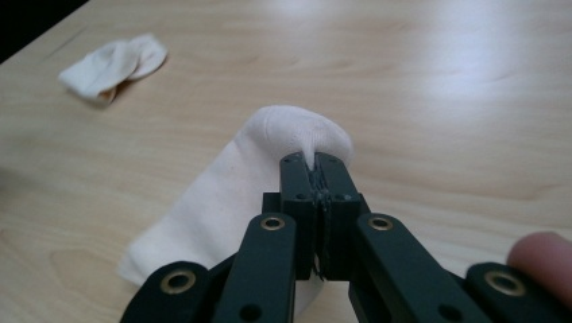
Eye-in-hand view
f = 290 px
How far away does the sock @ <223, 202> sit from the point where this was shot? In mm, please. -> 125
Camera-to-point <207, 101> range? In mm, please. -> 261
Estimate the distance that separates point <104, 115> and the sock @ <223, 202>. In mm, please. -> 222
